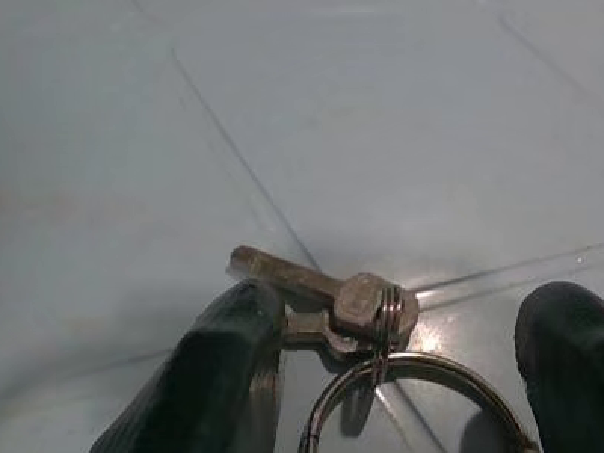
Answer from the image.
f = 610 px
Depth check: which is nearer the camera, the point at (559, 21) or the point at (171, 287)?
The point at (171, 287).
Find out if the point at (388, 261) is farther than 13 inches from the camera
Write 1 for yes and 0 for no.
0
What distance separates the point at (375, 435) from the camera?
4.2 inches.
camera to the point at (491, 432) distance pls
4.2 inches.
Could you estimate how far the point at (86, 77) is from the camera?
7.2 inches.
How far would I have to move to get from the point at (559, 21) to the point at (375, 435) in a straight line?
7.3 inches.
How far away from the viewer does the point at (491, 55) sit?
8.2 inches.
